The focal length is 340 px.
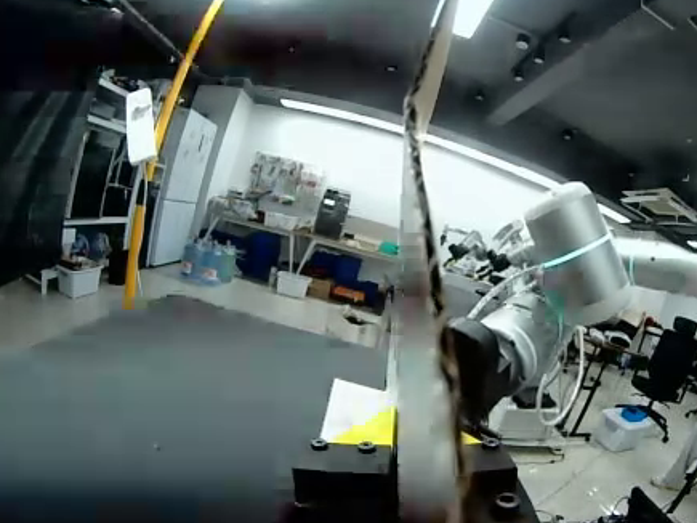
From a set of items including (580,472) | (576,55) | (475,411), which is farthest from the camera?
(576,55)

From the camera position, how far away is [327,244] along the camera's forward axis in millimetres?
4391

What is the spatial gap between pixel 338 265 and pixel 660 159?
196.15 inches

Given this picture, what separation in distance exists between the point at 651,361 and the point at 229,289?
4450 mm

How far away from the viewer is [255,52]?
4155mm

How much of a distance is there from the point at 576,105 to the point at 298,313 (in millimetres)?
4083

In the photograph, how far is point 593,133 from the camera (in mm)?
3573

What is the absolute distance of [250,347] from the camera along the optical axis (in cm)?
57.0

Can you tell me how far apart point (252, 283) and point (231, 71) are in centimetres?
330.2

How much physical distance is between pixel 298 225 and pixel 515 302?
4.305 meters

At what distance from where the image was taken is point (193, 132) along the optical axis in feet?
12.085

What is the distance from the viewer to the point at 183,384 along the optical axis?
390 mm

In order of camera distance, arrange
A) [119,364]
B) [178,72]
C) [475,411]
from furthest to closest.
[178,72], [119,364], [475,411]

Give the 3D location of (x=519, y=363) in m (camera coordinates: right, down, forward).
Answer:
(0.180, 0.107, 0.313)

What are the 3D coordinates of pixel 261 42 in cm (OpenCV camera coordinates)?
(-130.9, -298.8, 385.2)

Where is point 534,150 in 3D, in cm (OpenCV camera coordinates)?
(273.0, -176.3, 438.0)

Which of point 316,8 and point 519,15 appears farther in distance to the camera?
point 316,8

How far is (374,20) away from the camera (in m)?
2.978

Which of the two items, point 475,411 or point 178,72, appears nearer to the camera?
point 475,411

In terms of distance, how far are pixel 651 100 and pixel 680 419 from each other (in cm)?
363.2

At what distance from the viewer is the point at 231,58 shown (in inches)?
172.27

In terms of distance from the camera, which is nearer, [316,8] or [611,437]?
[611,437]

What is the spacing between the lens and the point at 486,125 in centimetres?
439.6
